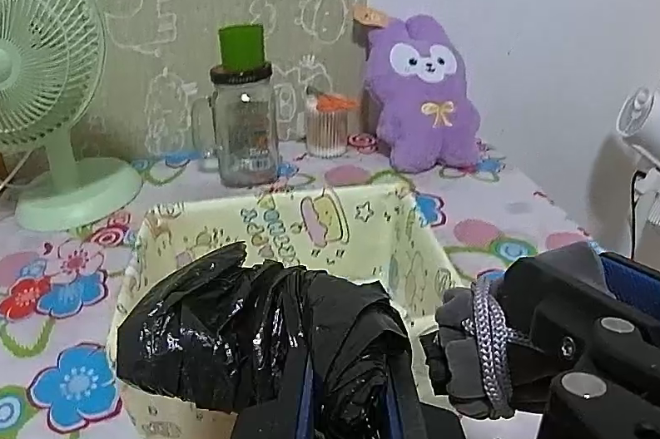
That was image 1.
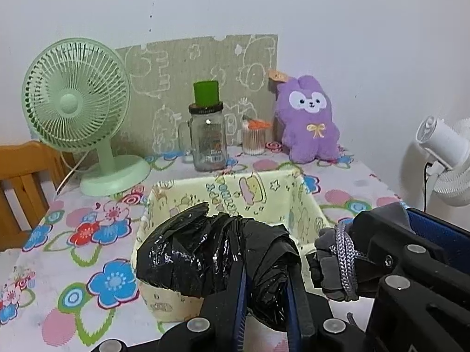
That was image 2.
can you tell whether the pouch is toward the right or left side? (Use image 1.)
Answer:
right
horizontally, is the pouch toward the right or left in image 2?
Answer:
right
